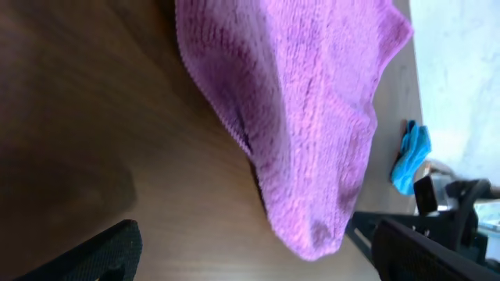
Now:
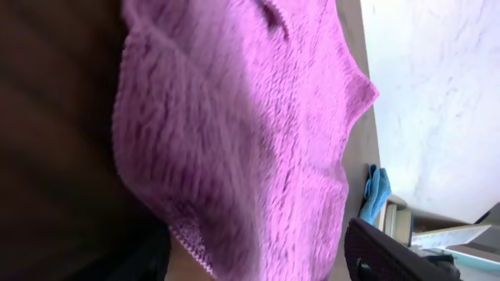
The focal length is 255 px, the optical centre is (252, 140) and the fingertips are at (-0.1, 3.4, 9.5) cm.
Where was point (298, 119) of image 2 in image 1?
[321, 34]
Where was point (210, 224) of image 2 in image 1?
[241, 100]
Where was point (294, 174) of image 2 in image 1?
[316, 81]
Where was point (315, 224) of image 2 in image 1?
[341, 152]
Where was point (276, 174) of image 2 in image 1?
[300, 79]
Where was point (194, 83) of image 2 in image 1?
out of view
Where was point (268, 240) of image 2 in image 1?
[292, 129]
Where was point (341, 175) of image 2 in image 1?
[370, 112]
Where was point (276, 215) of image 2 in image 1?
[300, 113]
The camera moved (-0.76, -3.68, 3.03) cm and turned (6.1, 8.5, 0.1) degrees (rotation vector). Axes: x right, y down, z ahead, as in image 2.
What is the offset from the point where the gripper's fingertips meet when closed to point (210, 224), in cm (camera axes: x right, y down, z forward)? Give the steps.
Match in image 1: (241, 100)
Lens distortion: small
Without the rotation = (241, 100) rotated by (-6.1, -8.5, -0.1) degrees = (203, 127)
Parallax in y = 127 - 224 = -97 px
Pixels from centre = 127 - 140 = -13 px
Depth = (focal length × move down - pixels from centre × move ahead) / parallax = (255 × (-3.68) - (-13) × 3.03) / (-97) = (-938.4 - (-39.39)) / (-97) = -899.01 / (-97) = 9.3 cm
Right of the camera = (x - centre x) × depth / focal length = (210 - 252) × 9.3 / 255 = -1.5 cm
Down from the camera = (y - centre y) × depth / focal length = (224 - 140) × 9.3 / 255 = 3.1 cm
Offset = (right, down, depth) - fingertips = (-1.5, 3.1, 9.3) - (-0.1, 3.4, 9.5) = (-1.4, -0.3, -0.2) cm
Between the fingers? yes
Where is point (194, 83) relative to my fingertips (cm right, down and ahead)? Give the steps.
Match in image 1: out of view, so can't triangulate
Depth ≈ 8.1 cm
Right of the camera = (x - centre x) × depth / focal length = (194 - 252) × 8.1 / 255 = -1.8 cm
Down from the camera = (y - centre y) × depth / focal length = (83 - 140) × 8.1 / 255 = -1.8 cm
Offset = (right, down, depth) - fingertips = (-1.8, -1.8, 8.1) - (-0.1, 3.4, 9.5) = (-1.7, -5.2, -1.4) cm
Between the fingers? no
